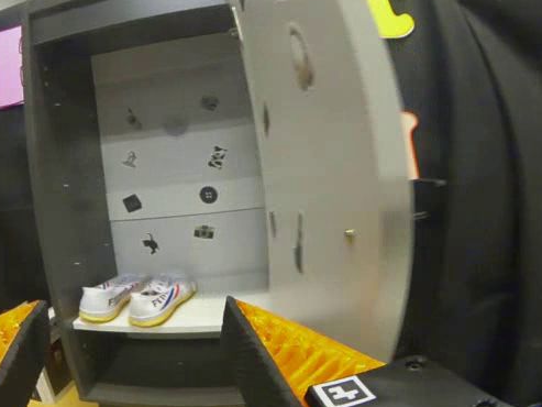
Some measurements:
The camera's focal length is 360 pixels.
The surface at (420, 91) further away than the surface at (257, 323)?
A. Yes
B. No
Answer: A.
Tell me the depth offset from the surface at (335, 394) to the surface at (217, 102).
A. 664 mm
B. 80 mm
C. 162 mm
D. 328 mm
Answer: A.
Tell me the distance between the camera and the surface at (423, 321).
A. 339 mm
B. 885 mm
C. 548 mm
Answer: B.
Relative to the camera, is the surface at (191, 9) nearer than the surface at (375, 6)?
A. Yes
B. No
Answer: A.
